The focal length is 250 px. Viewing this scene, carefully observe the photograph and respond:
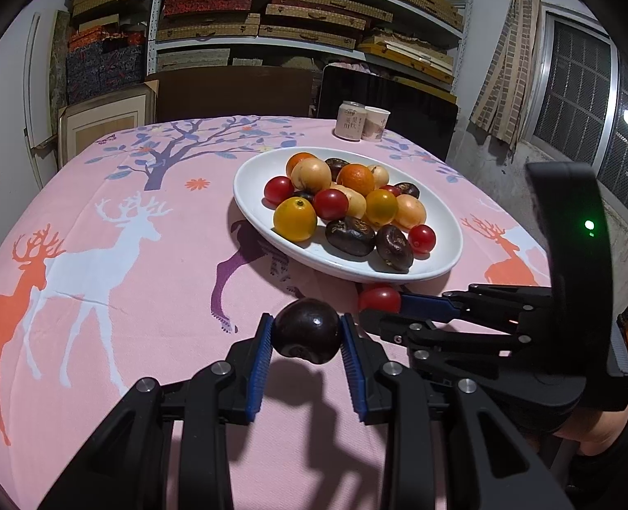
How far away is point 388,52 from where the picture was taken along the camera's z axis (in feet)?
3.467

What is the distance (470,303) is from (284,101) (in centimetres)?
136.5

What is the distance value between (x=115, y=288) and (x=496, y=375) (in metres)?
0.246

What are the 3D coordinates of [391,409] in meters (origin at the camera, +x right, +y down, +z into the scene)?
(0.024, 0.046, 0.063)

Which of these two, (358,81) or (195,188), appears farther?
(358,81)

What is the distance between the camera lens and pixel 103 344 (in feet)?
0.390

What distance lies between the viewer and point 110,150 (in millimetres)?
348

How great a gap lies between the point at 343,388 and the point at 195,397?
0.346 feet

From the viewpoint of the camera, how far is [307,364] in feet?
0.494

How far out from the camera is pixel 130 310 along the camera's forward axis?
0.478 ft

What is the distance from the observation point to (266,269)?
0.672ft

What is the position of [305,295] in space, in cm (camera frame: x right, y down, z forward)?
(-0.6, 3.1, 19.4)

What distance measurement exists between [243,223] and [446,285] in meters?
0.214

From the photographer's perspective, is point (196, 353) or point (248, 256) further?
point (248, 256)

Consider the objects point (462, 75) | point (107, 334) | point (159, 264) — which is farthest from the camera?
point (462, 75)

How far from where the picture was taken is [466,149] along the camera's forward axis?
4.746ft

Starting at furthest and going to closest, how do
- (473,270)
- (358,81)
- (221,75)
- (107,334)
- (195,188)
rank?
(358,81), (221,75), (195,188), (473,270), (107,334)

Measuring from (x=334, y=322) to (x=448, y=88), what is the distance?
1.971 m

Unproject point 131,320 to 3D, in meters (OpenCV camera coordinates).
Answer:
(-0.129, 0.046, 0.140)

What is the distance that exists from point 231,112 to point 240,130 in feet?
2.755

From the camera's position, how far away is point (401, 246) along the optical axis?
0.664ft

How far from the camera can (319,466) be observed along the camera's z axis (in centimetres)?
10.1
